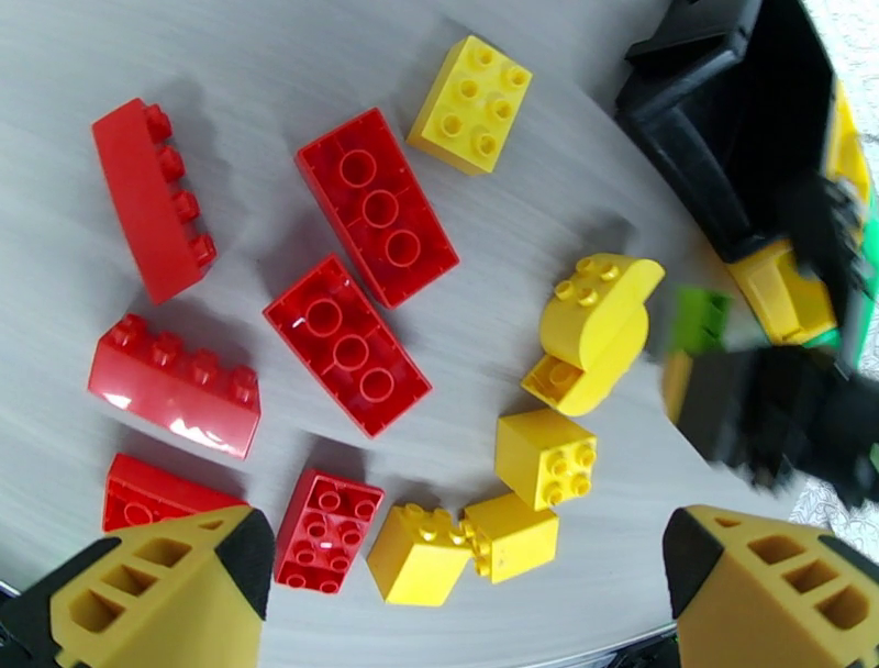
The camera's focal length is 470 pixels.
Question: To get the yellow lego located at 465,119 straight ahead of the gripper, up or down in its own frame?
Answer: up

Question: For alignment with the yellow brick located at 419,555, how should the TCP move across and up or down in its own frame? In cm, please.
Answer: left by 1.8 centimetres / down by 8.8 centimetres

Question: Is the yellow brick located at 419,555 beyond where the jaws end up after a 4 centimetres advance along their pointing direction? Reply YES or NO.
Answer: YES

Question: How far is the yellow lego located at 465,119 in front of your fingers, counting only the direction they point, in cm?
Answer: roughly 11.7 centimetres

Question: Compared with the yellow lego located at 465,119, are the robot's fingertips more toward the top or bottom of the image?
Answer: bottom

